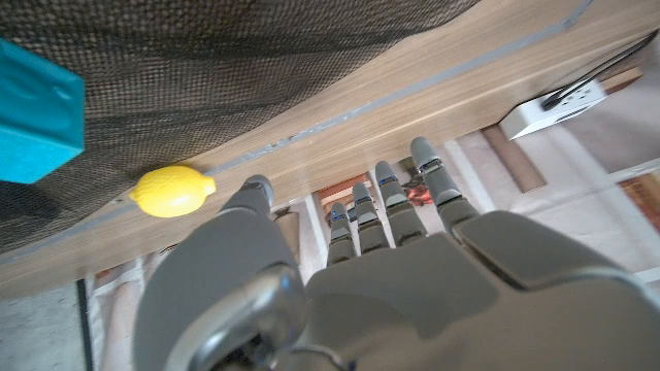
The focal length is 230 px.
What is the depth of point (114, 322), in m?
0.639
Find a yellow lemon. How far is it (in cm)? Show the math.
Location: (170, 192)
Endpoints: (172, 166), (172, 216)
Apparent span = 216 - 166 = 50 px
True span ≈ 5.8 cm
Distance from the camera = focal length × true span / apparent span = 230 × 5.8 / 50 = 26.7 cm
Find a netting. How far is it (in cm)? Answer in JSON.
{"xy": [193, 67], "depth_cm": 17.4}
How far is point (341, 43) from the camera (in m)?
0.194
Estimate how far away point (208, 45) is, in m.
0.163
